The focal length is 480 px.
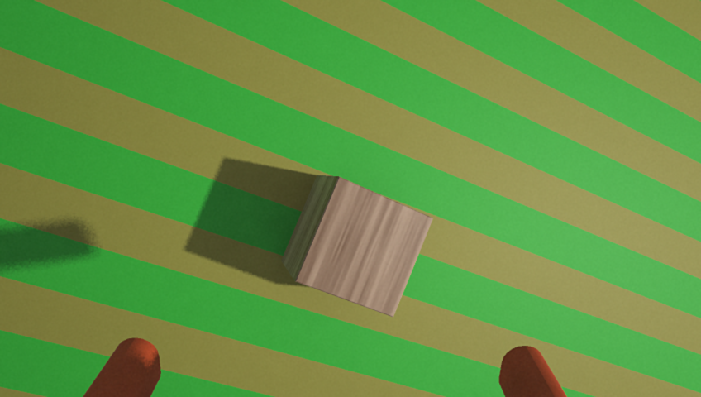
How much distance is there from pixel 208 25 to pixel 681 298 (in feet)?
1.27

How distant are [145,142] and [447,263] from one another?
0.20 m

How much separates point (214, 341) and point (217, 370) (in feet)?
0.06

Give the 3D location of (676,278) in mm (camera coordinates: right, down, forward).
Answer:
(248, 61, 362)

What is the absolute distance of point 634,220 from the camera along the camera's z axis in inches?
13.71

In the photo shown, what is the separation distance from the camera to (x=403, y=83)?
0.29 metres

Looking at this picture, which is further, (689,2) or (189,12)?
(689,2)

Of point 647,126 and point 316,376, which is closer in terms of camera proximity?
point 316,376

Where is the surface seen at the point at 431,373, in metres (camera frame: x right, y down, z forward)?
(0.053, 0.115, 0.312)

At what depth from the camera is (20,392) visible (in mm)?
250

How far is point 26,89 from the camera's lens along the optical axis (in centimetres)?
24.2

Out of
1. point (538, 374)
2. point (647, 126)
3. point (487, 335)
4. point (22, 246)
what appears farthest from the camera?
point (647, 126)

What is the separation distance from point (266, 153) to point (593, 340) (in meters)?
0.27

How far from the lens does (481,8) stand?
1.004ft

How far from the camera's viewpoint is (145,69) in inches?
10.09

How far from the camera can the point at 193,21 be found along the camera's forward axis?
0.26 metres

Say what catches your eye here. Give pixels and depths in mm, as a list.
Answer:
- cube [355, 244]: 236 mm

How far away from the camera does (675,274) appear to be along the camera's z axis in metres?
0.36
